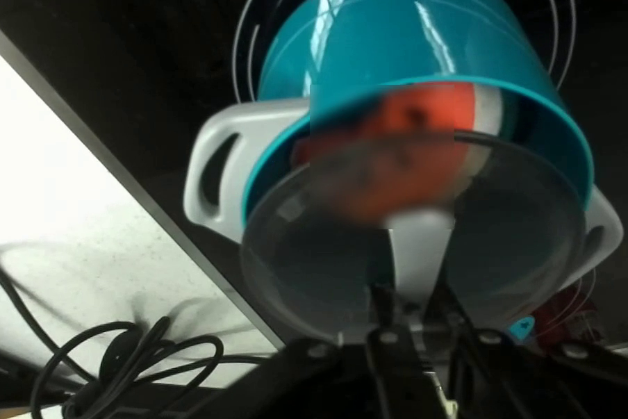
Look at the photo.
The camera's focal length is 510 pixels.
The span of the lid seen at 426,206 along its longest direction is 104 mm.
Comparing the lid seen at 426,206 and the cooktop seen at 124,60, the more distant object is the cooktop.
